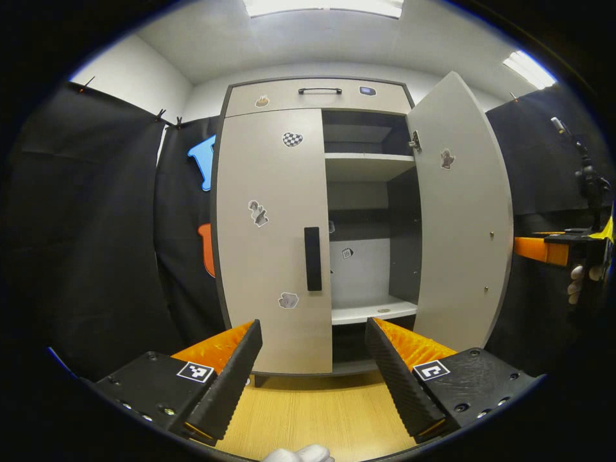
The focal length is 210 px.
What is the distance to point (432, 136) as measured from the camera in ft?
1.07

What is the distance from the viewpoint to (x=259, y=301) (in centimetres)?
43.2

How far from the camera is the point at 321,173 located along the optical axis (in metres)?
0.42

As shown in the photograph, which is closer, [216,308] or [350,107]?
[350,107]

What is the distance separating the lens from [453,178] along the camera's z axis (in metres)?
0.29

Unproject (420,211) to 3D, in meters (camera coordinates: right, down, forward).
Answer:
(0.279, -0.057, 0.454)

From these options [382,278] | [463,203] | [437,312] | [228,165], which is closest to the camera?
[463,203]

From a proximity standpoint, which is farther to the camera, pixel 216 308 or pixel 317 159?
pixel 216 308

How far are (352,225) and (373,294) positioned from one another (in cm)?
30.6

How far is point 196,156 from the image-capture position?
85.4cm

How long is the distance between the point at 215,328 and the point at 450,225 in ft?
3.57

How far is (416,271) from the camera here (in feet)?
1.59

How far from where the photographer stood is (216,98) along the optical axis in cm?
105.7

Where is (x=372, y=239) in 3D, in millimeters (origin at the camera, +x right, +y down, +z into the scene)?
(230, 32, 705)

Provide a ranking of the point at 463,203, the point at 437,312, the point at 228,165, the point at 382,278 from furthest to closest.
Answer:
the point at 382,278 > the point at 228,165 > the point at 437,312 > the point at 463,203

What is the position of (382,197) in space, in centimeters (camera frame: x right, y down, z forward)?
(26.7, -13.7, 70.1)

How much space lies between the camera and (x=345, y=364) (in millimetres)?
476

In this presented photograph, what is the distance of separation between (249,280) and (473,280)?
0.44 m

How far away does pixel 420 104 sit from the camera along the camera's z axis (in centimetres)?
32.7

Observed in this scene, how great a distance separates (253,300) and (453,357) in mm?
433

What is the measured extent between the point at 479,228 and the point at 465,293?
0.13 meters

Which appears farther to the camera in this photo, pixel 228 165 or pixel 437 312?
pixel 228 165
